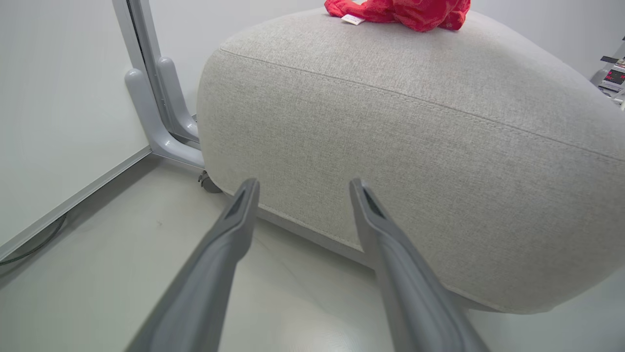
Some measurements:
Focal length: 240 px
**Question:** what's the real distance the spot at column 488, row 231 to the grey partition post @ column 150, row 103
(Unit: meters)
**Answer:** 0.614 m

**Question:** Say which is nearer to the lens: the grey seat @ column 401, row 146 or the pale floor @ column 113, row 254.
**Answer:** the grey seat

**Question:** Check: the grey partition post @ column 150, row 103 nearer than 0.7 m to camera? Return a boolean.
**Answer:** true

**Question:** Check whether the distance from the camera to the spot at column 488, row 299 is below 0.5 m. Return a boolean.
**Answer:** true

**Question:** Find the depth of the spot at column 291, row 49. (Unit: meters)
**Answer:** 0.278 m

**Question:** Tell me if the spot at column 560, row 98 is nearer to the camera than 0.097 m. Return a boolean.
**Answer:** false

